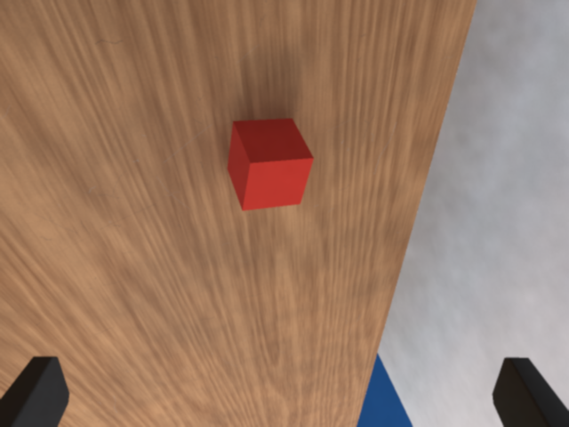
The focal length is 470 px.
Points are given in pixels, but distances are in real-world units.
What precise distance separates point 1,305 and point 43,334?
3.9 cm

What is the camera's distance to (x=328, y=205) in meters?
0.28

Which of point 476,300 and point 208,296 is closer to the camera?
point 208,296

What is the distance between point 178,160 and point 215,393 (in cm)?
29.1

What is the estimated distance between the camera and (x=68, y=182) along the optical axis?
8.07 inches

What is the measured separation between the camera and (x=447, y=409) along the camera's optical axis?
57.1 centimetres

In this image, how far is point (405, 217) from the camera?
0.32m

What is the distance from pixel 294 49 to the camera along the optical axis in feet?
0.63

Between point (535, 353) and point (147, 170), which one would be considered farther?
point (535, 353)

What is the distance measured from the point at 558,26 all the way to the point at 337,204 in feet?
0.53

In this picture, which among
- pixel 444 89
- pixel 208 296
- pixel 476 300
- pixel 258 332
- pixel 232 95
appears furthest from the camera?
pixel 476 300

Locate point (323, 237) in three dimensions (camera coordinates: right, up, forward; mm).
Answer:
(25, -15, 300)

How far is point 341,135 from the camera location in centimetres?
23.8

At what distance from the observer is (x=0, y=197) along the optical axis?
199mm

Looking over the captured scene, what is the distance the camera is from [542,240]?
329 millimetres

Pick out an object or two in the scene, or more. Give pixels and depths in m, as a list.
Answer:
- cube (268, 163): 0.195 m

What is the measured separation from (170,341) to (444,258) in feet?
0.93

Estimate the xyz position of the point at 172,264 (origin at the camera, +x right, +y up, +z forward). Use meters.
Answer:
(-0.065, -0.030, 0.271)
